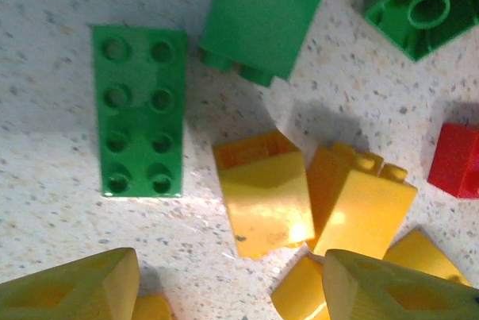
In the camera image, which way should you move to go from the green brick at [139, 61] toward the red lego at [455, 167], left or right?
right

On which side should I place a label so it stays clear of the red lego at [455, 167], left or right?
left

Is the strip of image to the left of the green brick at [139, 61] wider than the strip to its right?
no

